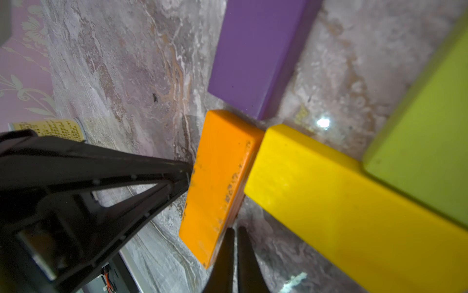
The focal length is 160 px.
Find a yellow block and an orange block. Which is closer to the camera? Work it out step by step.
Yellow block: pixel (397, 247), depth ≈ 4.5 cm
Orange block: pixel (231, 139), depth ≈ 7.2 cm
Depths: 4.5 < 7.2
Answer: yellow block
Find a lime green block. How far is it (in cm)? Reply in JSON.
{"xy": [416, 154], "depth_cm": 3.9}
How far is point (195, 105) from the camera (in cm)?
10.1
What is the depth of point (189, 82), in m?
0.10
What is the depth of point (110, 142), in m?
0.19
